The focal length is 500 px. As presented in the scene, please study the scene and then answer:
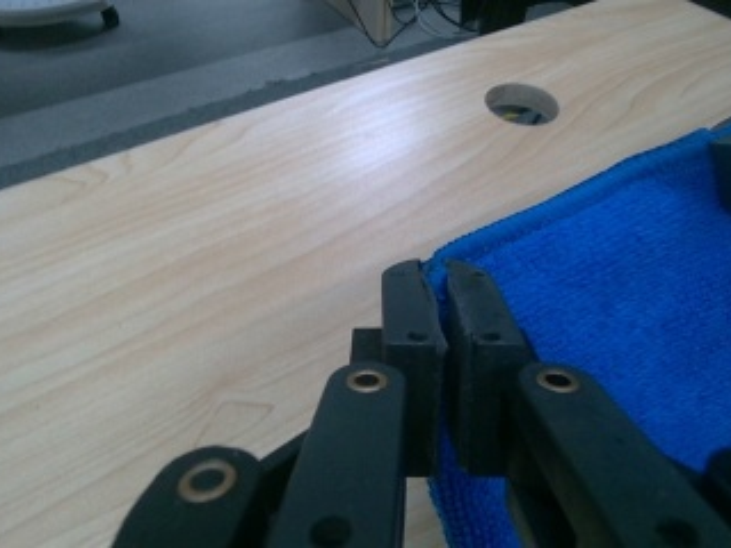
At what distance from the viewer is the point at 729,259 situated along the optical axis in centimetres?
13.8

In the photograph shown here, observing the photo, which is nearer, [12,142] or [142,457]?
[142,457]

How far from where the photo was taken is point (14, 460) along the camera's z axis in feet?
0.594

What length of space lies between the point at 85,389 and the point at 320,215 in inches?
5.16

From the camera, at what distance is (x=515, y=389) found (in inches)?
2.73

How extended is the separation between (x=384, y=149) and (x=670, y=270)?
0.189m

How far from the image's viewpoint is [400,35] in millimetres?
1560

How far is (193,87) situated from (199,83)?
0.028m

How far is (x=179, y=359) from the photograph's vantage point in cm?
20.7

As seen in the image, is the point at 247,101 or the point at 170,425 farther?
the point at 247,101

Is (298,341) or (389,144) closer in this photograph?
(298,341)

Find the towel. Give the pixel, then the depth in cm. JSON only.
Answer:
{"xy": [672, 309], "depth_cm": 13.6}

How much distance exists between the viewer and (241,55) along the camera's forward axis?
1.455 meters

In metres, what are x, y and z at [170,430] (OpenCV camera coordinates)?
(-0.074, 0.059, 0.188)

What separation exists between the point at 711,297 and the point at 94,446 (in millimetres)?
212

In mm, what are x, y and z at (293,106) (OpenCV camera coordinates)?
(-46, -108, 319)

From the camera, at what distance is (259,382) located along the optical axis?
0.201 meters

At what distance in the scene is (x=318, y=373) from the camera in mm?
204
